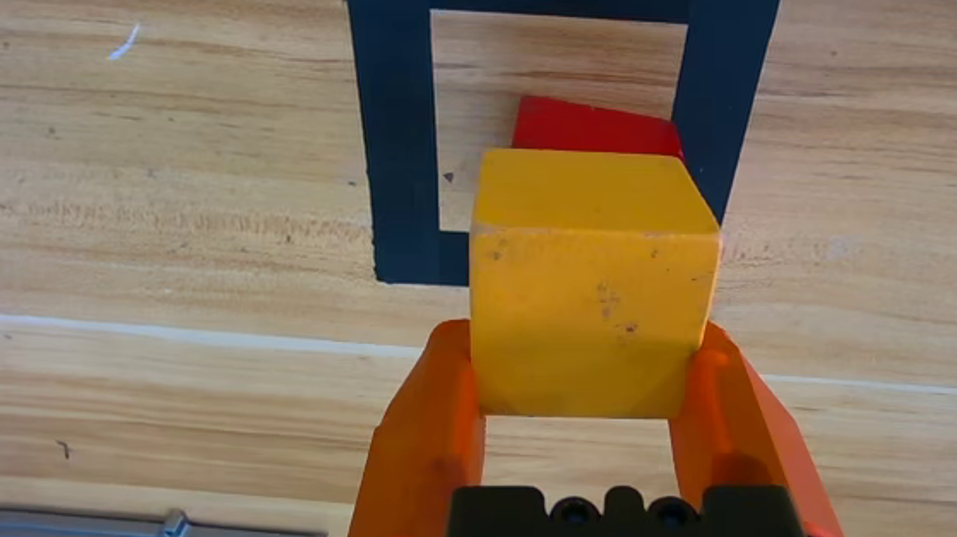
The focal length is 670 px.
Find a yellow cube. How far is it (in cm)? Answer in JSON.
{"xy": [594, 245], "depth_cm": 11.5}
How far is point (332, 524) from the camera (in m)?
0.293
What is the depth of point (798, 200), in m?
0.187
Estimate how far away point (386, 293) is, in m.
0.214
